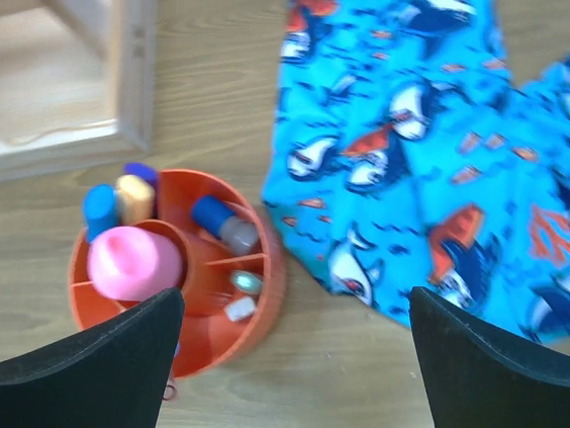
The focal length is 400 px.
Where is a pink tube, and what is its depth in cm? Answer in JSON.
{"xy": [132, 262], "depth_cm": 21.7}
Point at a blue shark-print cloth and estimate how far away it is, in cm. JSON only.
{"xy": [420, 171], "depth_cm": 29.6}
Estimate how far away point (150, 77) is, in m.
0.429
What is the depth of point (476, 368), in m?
0.090
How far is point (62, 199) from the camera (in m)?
0.425
